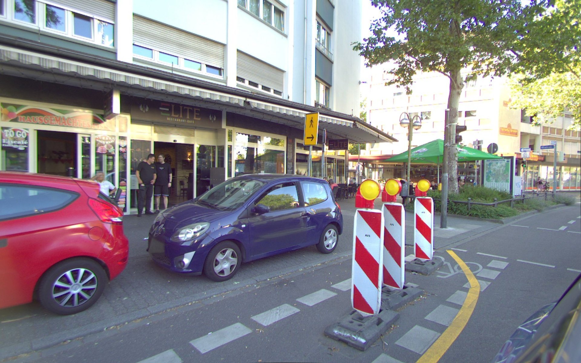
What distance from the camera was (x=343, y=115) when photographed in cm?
1168

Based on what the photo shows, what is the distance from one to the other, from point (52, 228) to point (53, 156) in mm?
11425

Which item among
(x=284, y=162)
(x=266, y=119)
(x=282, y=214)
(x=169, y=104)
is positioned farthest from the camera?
(x=284, y=162)

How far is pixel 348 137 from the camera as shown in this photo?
55.8 feet

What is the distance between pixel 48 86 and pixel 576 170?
5035 cm

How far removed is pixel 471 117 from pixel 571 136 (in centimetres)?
1626

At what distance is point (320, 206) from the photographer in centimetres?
559

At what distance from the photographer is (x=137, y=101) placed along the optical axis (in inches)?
348

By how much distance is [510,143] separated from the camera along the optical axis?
97.6ft

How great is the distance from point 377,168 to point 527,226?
30.3 meters

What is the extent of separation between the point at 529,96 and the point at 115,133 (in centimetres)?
3187

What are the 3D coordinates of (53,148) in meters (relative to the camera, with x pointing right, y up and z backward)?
(-9.34, 1.15, -12.02)

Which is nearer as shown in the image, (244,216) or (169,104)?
(244,216)

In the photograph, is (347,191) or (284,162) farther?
(347,191)

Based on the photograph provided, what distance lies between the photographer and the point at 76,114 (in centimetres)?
790

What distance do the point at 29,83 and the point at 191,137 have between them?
4.54 metres

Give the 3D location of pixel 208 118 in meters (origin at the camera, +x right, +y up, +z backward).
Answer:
(-2.69, 1.98, -10.35)

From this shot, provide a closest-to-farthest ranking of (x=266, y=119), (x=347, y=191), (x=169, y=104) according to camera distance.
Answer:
1. (x=169, y=104)
2. (x=266, y=119)
3. (x=347, y=191)

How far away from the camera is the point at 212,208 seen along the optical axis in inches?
177

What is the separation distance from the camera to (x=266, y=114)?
11.4 meters

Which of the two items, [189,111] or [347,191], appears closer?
[189,111]

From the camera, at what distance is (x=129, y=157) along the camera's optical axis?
876 centimetres

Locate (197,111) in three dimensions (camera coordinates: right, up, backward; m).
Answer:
(-3.00, 2.15, -10.06)
